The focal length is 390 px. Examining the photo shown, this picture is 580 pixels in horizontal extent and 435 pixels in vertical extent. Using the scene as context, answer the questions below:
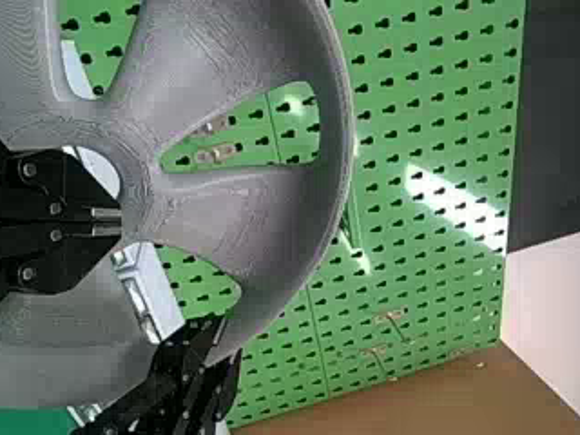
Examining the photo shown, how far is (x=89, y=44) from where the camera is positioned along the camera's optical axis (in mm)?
596

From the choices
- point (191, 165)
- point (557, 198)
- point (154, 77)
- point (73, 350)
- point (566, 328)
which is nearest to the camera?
point (154, 77)

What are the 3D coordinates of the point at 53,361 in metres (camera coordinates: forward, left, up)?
(0.232, 0.145, -0.088)

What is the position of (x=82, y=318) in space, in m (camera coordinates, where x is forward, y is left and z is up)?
(0.227, 0.123, -0.060)

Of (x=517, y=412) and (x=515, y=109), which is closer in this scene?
(x=515, y=109)

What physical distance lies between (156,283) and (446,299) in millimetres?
694

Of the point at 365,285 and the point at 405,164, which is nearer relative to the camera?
the point at 405,164

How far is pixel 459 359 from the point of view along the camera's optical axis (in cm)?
108.2

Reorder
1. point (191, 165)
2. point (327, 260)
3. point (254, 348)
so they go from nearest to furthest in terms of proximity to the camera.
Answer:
point (191, 165), point (327, 260), point (254, 348)

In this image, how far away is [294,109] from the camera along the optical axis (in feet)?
2.317

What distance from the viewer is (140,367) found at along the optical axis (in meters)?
0.249

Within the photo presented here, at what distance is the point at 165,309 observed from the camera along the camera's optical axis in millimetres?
723

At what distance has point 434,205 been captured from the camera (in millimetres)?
856

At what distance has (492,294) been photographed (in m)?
1.008

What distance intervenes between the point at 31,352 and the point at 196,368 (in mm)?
99

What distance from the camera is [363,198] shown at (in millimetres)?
813

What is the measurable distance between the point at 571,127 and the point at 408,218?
461mm

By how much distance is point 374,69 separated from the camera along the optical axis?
27.88 inches

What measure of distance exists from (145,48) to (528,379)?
1.187 m

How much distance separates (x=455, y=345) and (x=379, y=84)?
2.392 feet

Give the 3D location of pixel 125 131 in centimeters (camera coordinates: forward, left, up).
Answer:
(17.2, 7.3, 3.8)

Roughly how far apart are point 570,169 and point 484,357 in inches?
21.06

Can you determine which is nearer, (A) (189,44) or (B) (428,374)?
(A) (189,44)
